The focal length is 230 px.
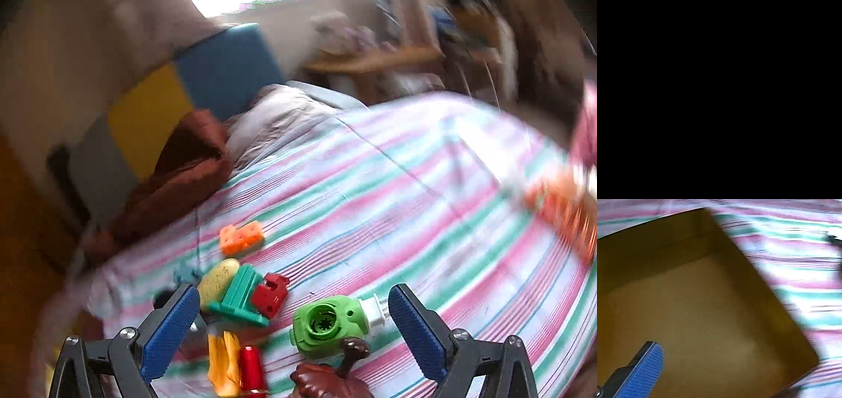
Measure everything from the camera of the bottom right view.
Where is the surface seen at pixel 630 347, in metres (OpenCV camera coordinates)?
(-0.105, 0.058, 0.252)

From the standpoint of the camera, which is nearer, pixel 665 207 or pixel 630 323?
pixel 630 323

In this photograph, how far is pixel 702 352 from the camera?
0.249 meters

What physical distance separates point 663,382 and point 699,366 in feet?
0.143

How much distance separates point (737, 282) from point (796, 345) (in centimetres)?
12.4

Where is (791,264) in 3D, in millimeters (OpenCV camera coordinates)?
(108, -51, 334)

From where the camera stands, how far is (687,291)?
0.988 ft

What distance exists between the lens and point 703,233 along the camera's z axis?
1.162ft

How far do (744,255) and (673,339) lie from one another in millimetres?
128

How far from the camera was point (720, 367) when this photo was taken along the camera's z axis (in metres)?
0.238

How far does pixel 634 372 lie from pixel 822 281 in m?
0.300

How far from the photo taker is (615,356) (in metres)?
0.244

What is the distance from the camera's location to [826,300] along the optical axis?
29.3 cm

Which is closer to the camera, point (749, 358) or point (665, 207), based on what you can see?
point (749, 358)

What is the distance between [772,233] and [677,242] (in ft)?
0.536

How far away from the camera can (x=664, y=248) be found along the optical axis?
35.3cm

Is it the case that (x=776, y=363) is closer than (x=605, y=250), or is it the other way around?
(x=776, y=363)

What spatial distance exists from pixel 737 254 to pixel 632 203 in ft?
1.031

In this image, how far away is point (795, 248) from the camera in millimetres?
360

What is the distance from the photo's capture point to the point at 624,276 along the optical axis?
1.047 feet

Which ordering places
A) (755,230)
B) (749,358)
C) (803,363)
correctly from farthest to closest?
(755,230) → (749,358) → (803,363)

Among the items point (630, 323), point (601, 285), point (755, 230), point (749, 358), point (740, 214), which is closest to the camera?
point (749, 358)

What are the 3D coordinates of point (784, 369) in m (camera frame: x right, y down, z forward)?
(0.067, 0.077, 0.231)
